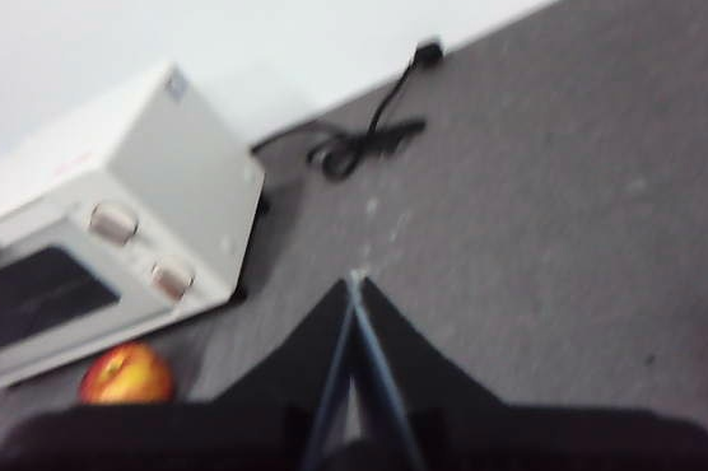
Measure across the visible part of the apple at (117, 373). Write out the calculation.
Actual size ≈ 7.1 cm
Edge pixels: (85, 373), (171, 373)
Size in the image = 171 − 85 = 86 px
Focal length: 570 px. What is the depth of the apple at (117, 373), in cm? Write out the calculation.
Depth = focal length × actual size / size in the image = 570 × 7.1 / 86 = 47.1 cm
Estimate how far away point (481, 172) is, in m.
0.54
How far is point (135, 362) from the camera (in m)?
0.49
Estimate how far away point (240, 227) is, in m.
0.60
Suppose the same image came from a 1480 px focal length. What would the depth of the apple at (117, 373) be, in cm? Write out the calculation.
Depth = focal length × actual size / size in the image = 1480 × 7.1 / 86 = 122.2 cm
